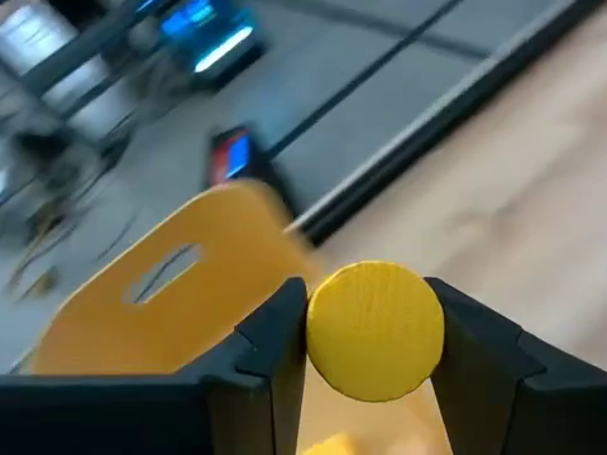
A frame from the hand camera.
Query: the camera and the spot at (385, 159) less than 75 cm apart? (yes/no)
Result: Yes
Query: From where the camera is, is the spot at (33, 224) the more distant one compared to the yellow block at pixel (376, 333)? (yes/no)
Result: Yes
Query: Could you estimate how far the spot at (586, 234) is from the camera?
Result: It's about 28.9 cm away.
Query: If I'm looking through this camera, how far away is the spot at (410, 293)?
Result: Around 8.5 cm.
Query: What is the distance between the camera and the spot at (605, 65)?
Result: Depth: 37.4 cm.
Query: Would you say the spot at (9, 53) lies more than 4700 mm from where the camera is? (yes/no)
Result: No
